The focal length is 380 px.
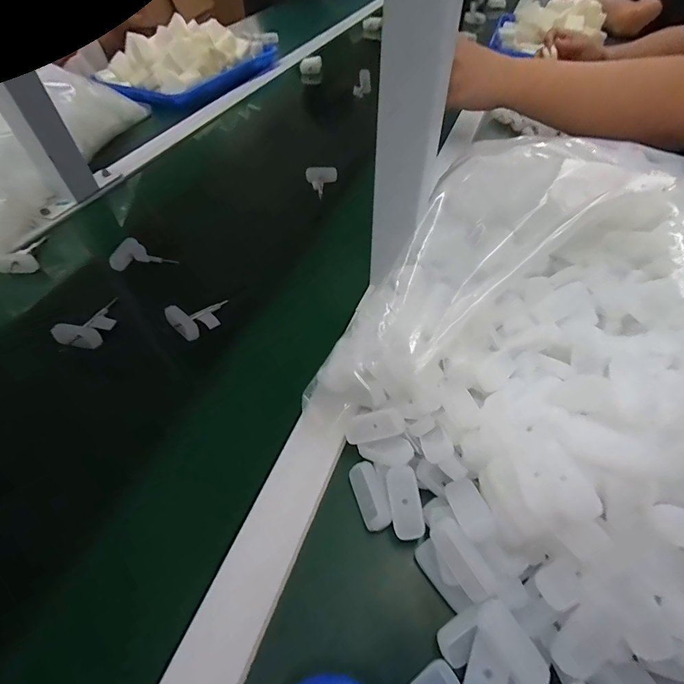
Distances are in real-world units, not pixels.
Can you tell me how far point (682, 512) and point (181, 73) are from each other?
2.953 feet

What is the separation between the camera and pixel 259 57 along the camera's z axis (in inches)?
31.21

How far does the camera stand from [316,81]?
0.828 m

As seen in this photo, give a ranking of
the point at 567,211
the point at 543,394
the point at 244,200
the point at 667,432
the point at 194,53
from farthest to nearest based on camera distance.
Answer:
the point at 244,200, the point at 194,53, the point at 567,211, the point at 543,394, the point at 667,432

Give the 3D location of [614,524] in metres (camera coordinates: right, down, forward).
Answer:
(0.138, 0.093, 0.190)

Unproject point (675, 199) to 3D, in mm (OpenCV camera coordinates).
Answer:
(264, -112, 299)

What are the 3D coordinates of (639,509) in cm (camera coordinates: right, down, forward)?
(15.2, 8.5, 19.0)

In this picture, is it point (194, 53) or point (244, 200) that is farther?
point (244, 200)

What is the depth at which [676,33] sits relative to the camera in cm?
68.8

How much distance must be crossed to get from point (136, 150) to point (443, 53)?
0.632 metres

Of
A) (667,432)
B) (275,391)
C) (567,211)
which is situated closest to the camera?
(667,432)

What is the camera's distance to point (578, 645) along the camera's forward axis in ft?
0.611

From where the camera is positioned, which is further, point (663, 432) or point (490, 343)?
point (490, 343)

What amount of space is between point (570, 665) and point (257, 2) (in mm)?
1904

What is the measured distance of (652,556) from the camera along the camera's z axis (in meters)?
0.192

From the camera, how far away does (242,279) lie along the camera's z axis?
34.57 inches

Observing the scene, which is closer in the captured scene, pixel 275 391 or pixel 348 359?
pixel 348 359

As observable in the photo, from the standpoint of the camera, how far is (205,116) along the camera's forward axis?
0.770 metres

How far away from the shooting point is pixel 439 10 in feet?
0.744

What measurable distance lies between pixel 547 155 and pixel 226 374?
18.88 inches

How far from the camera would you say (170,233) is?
785 millimetres

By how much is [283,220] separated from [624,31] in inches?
36.48

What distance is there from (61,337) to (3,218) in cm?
19.5
